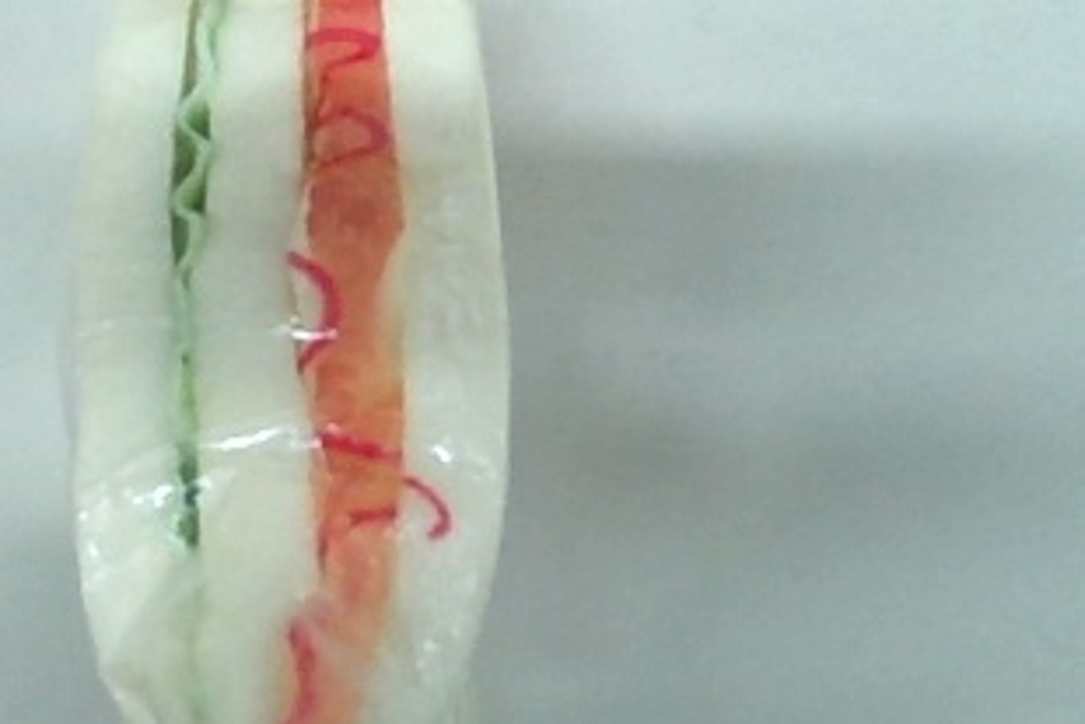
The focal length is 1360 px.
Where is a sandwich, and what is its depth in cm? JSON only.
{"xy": [295, 414], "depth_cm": 12.7}
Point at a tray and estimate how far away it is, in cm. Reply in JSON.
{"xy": [1009, 173], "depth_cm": 25.8}
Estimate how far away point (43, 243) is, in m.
0.258
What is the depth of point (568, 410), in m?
0.270
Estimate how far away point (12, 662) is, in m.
0.284
